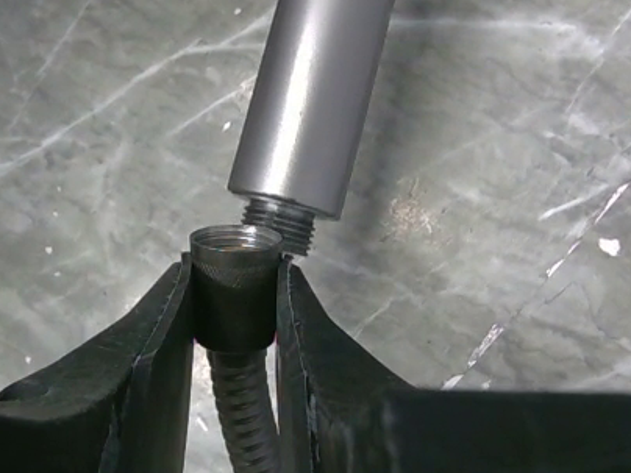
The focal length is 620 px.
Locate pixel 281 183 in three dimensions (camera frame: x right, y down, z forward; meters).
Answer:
(-0.009, -0.014, 0.159)

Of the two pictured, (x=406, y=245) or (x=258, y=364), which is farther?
(x=406, y=245)

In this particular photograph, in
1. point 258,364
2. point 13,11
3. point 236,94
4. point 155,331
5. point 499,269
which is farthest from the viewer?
point 13,11

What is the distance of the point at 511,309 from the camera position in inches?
8.38

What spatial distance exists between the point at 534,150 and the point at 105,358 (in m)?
0.177

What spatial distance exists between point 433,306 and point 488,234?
3.1cm

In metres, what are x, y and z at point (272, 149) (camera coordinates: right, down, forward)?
(-0.011, -0.023, 0.160)

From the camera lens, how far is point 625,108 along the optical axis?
0.713 feet

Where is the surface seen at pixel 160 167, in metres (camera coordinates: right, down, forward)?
(-0.063, -0.028, 0.243)

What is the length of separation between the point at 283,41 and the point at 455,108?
8.7 cm

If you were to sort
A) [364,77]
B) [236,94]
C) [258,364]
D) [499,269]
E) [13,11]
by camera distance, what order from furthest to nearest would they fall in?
[13,11] > [236,94] > [499,269] > [364,77] > [258,364]

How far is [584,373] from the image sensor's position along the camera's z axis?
206 mm

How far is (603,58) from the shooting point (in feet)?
0.725

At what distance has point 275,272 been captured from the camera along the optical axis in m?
0.143

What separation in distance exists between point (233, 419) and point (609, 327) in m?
0.130

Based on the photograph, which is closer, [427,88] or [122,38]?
[427,88]

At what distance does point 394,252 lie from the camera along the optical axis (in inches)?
8.76

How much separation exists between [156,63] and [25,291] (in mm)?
110

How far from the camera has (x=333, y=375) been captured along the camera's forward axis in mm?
84

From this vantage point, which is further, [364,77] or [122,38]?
[122,38]

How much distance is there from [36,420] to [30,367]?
0.217m

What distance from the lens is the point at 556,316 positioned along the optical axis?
21.0 cm

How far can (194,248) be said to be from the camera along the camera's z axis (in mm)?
140
